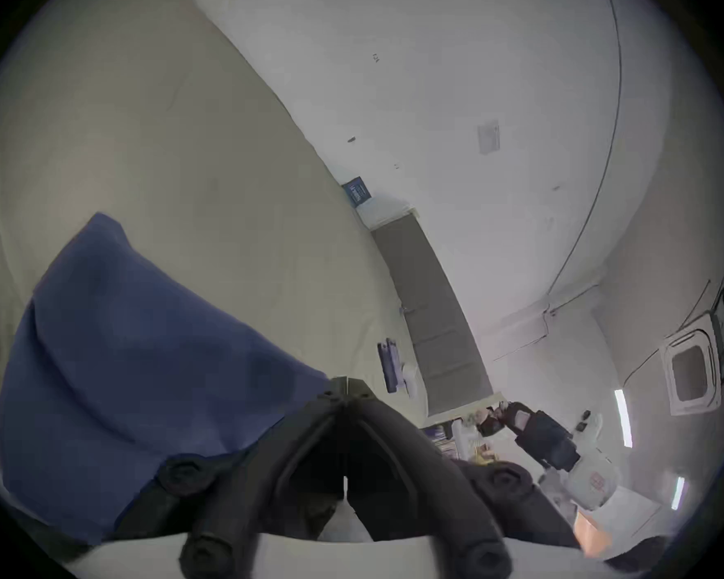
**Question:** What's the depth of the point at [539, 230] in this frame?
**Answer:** It's roughly 207 centimetres from the lens.

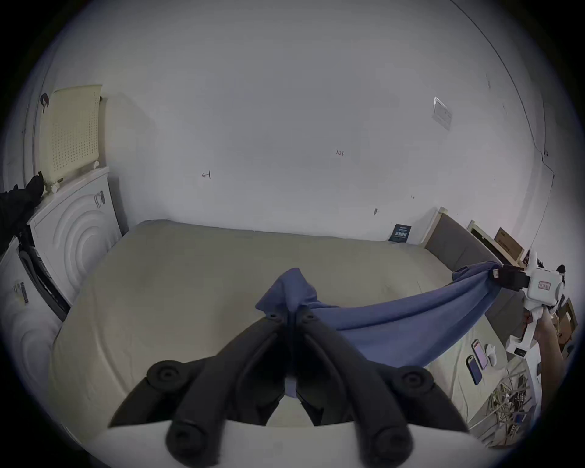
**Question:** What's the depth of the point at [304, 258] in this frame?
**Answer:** It's roughly 78 centimetres from the lens.

